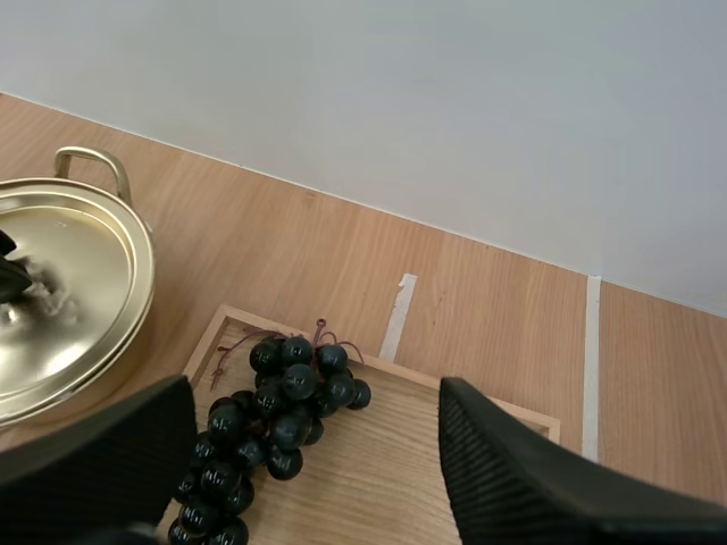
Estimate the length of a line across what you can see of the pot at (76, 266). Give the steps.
Physical size ≈ 17.8 cm
Opposite edges: (77, 147), (77, 410)
Size in pixels = 410 - 147 = 263 px
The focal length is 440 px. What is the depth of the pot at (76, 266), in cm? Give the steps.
Depth = focal length × physical size / size in pixels = 440 × 17.8 / 263 = 29.8 cm
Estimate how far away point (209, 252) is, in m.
0.376
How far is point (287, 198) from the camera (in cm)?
41.5
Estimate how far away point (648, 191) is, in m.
0.317
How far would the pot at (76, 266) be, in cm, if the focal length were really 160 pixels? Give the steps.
Depth = focal length × physical size / size in pixels = 160 × 17.8 / 263 = 10.8 cm
